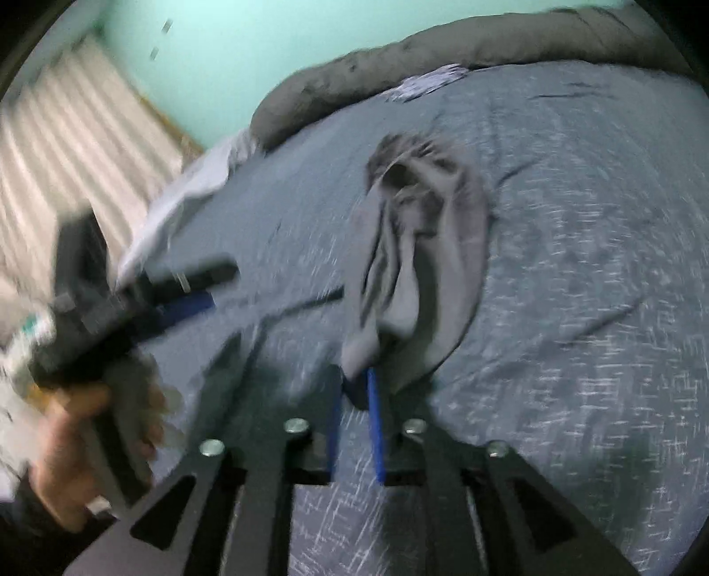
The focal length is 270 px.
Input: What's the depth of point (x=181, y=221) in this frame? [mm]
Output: 906 mm
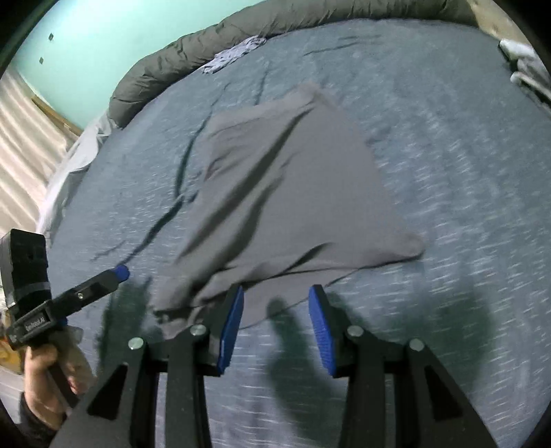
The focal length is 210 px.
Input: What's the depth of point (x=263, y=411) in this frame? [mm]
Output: 108 mm
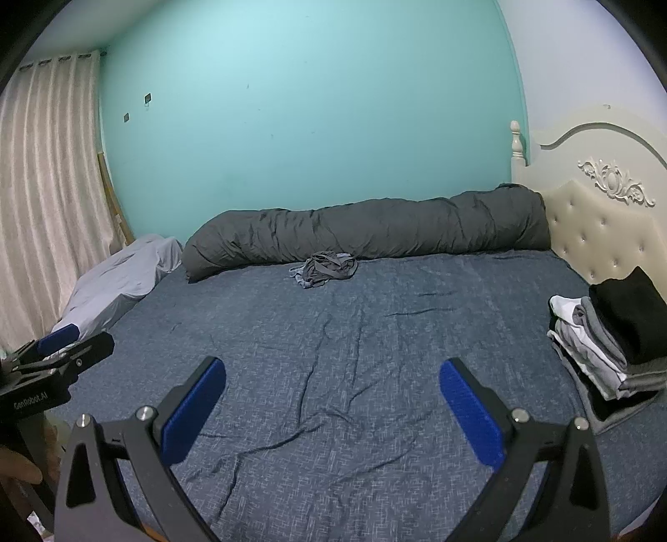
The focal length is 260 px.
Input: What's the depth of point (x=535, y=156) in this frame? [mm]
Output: 795 mm
